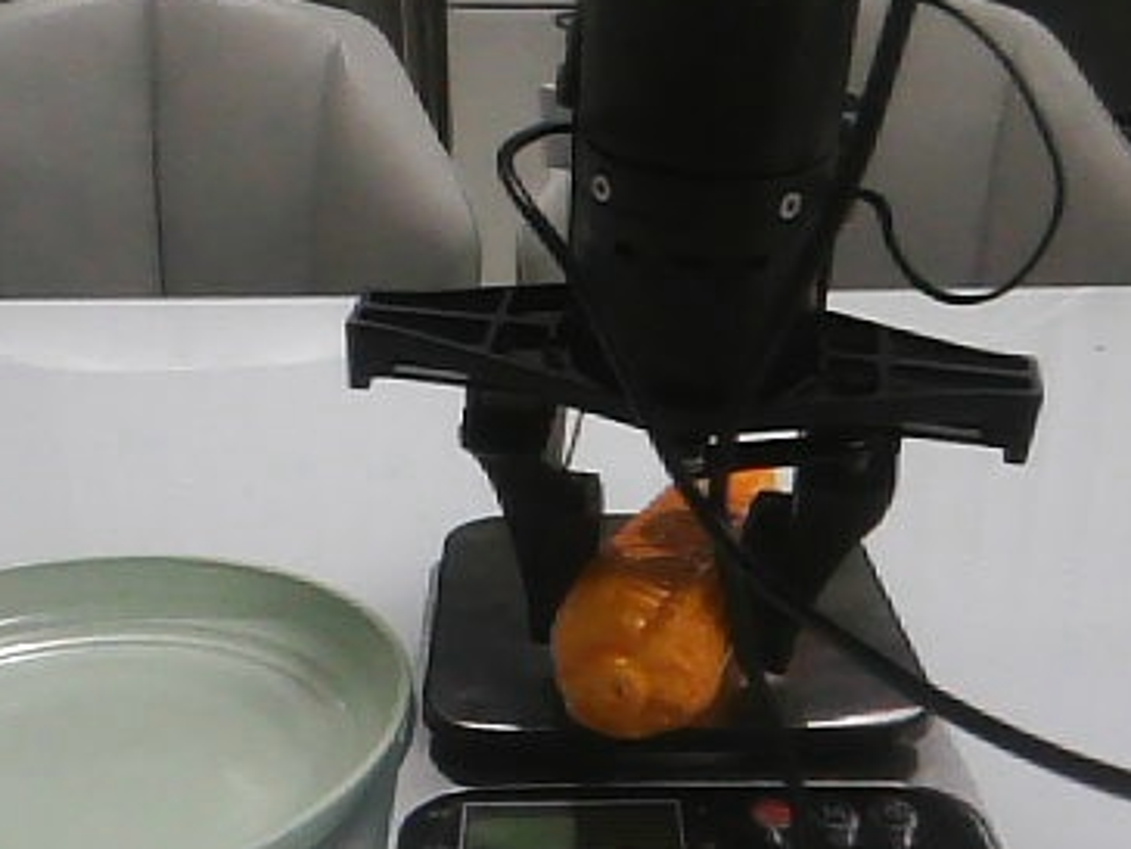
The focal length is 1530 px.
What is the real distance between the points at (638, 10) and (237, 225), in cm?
95.4
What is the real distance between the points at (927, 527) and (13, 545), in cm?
36.5
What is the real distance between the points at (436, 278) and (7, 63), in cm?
38.8
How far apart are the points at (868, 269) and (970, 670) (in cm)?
76.3
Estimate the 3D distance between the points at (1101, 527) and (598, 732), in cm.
33.0
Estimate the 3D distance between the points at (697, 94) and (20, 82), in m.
1.035
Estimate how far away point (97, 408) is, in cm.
76.9
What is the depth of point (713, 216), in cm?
31.2
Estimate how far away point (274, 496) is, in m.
0.657
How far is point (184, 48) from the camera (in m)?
1.225
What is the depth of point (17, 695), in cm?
48.0
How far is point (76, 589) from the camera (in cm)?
50.3
